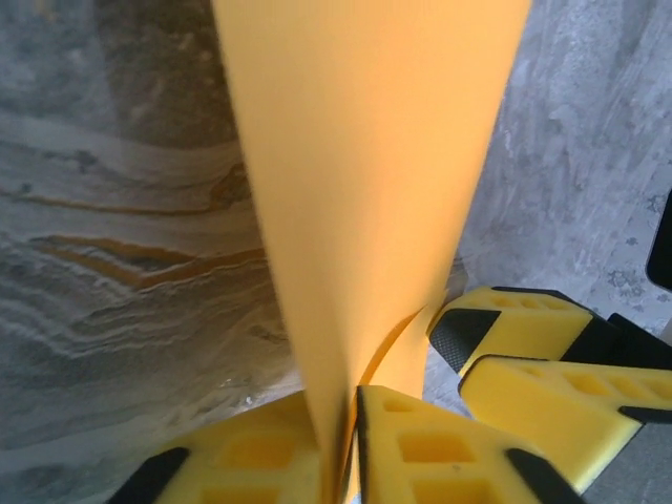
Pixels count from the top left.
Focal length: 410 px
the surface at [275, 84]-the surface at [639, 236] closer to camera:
The surface at [275, 84].
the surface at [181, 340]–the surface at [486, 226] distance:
123 mm.
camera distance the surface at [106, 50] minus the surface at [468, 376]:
-75 mm.
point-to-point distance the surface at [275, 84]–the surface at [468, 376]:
98 mm.
